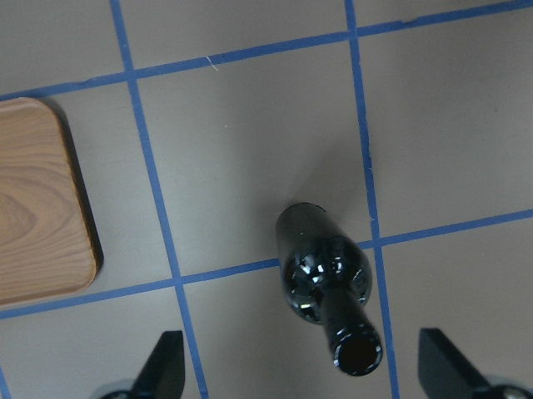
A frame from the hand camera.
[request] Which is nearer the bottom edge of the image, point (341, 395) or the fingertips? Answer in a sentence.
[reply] Point (341, 395) is closer to the bottom edge than the fingertips.
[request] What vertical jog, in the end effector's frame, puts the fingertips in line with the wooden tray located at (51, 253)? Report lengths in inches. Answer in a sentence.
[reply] The up/down offset of the wooden tray located at (51, 253) from the tool axis, in the tool frame, is 1.4 inches down.
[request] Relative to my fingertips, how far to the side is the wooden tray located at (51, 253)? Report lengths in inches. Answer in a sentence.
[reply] The side offset from the fingertips to the wooden tray located at (51, 253) works out to 10.5 inches to the left.
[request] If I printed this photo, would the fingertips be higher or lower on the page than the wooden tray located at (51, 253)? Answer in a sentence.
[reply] In the photo, the fingertips appear lower than the wooden tray located at (51, 253).
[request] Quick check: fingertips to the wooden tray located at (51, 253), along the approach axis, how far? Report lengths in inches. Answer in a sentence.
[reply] For the fingertips to be even with the wooden tray located at (51, 253), the arm must advance 11.1 inches.
